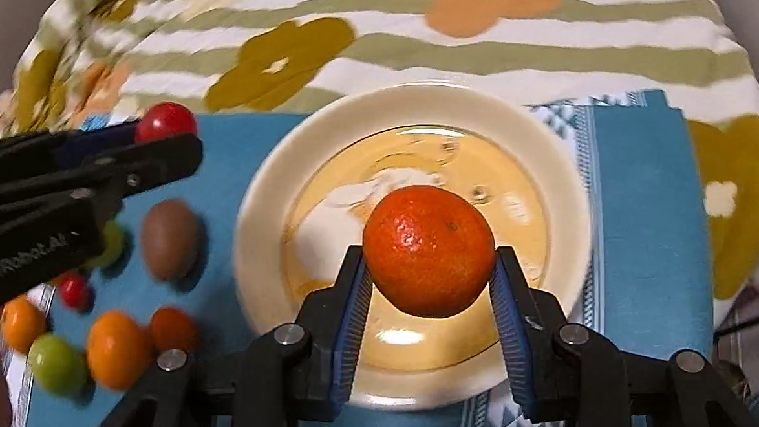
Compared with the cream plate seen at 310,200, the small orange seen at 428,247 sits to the right in the photo.
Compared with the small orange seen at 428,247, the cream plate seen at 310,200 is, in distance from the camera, farther.
